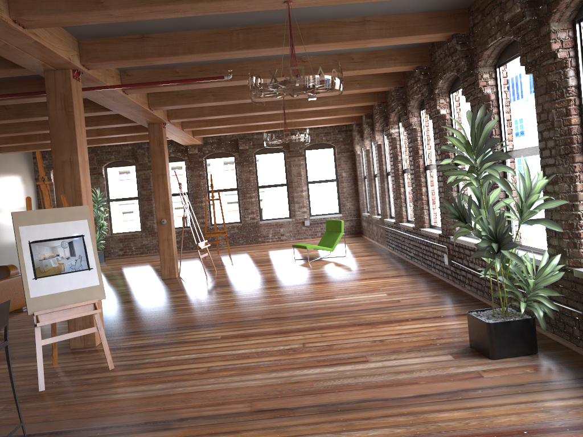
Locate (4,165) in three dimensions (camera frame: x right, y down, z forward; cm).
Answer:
(-743, -78, 1306)

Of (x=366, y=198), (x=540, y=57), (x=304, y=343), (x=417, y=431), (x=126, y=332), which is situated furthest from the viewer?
(x=366, y=198)

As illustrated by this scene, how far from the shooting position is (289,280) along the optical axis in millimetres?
8620

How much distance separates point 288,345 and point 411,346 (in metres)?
1.20

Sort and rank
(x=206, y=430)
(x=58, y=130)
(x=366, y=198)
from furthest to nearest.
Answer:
1. (x=366, y=198)
2. (x=58, y=130)
3. (x=206, y=430)

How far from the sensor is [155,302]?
7.71 metres

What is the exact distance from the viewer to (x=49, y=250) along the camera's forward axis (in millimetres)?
4708

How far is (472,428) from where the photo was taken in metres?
3.04

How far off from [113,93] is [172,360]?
12.7ft

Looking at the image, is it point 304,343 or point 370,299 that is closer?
point 304,343

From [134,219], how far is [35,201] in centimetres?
282

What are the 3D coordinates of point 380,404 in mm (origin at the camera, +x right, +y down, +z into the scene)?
(616, 1449, 3485)

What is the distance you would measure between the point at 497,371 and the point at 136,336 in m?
3.95

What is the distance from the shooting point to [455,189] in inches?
277

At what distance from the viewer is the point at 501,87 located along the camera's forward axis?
18.1 feet

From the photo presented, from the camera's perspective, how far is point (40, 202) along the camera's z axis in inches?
578

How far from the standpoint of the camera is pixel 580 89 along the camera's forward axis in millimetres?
4065

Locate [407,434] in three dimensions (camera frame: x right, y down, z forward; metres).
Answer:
(0.70, 1.45, 3.05)

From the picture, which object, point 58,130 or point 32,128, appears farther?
point 32,128

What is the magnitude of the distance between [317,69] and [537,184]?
1.91 meters

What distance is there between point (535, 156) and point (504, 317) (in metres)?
1.68

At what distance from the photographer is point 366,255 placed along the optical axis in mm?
10782
